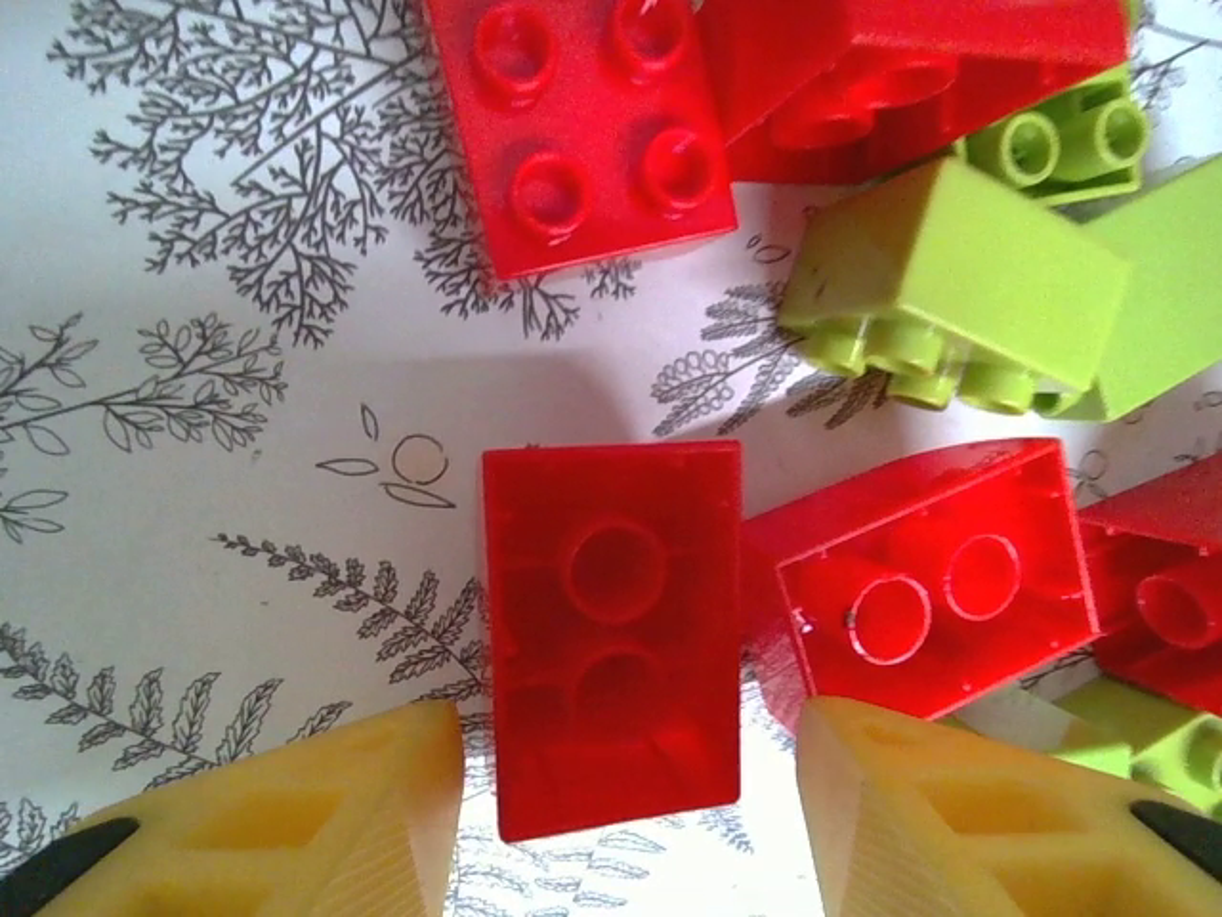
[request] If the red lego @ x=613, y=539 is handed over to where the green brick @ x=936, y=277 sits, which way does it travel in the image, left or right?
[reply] right
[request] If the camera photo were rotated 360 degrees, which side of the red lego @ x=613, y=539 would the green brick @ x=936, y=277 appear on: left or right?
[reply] right
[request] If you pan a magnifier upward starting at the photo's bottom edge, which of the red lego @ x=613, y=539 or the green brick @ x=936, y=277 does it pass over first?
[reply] the red lego
